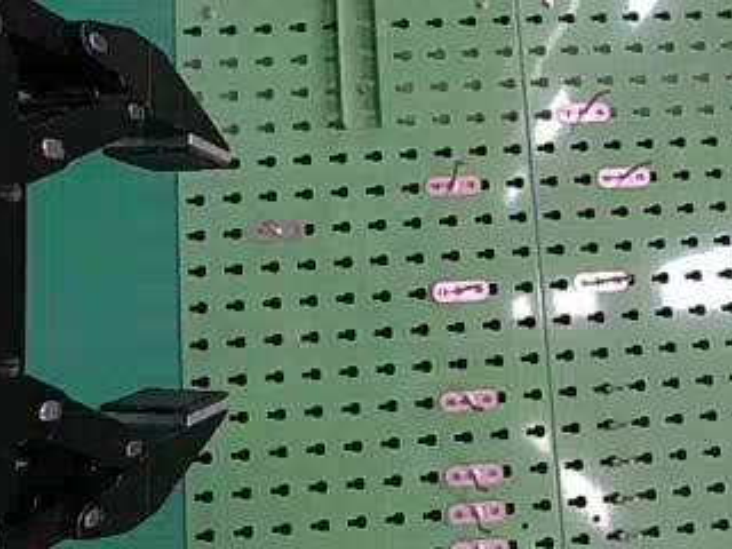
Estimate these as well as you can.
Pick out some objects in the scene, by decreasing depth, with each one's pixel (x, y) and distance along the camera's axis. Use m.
1. pink pegboard hook: [584, 113]; 0.795 m
2. pink pegboard hook: [641, 174]; 0.791 m
3. pink pegboard hook: [460, 184]; 0.775 m
4. pink pegboard hook: [586, 282]; 0.774 m
5. pink pegboard hook: [442, 291]; 0.756 m
6. pink pegboard hook: [476, 399]; 0.747 m
7. pink pegboard hook: [483, 474]; 0.739 m
8. pink pegboard hook: [474, 513]; 0.734 m

